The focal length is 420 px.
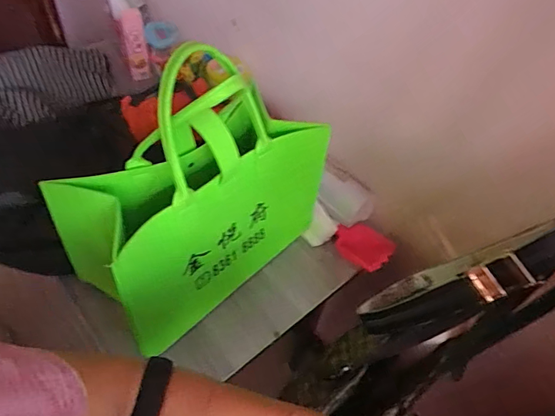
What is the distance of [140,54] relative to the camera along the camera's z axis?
117.2 centimetres

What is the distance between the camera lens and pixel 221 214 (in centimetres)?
61.5

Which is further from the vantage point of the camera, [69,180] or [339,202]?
[339,202]

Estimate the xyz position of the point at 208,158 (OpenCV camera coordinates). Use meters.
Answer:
(-0.105, -0.075, 0.635)

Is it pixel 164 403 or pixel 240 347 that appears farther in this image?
pixel 240 347

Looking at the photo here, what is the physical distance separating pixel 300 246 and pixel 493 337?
363 mm

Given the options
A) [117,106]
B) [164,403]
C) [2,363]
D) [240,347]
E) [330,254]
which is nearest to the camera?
[2,363]

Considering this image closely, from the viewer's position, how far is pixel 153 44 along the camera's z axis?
1.151 m

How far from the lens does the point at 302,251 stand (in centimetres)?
80.2

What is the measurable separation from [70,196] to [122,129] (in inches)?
15.04

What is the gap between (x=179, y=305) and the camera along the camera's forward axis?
0.629 meters

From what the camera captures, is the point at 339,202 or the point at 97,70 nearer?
the point at 339,202

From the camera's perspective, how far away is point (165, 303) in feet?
1.946

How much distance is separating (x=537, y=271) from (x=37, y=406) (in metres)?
0.457

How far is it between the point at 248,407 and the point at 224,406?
0.021 m

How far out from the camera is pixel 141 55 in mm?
1168

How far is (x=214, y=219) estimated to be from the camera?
605mm

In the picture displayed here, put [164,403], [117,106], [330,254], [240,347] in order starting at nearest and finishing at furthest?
1. [164,403]
2. [240,347]
3. [330,254]
4. [117,106]

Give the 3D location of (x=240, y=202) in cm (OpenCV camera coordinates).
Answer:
(-5.7, -0.8, 63.7)

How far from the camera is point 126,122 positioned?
87.1 cm

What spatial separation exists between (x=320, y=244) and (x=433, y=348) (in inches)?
10.56

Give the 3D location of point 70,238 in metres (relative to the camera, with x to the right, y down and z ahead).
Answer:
(-0.298, 0.044, 0.603)

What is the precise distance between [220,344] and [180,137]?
1.216 feet
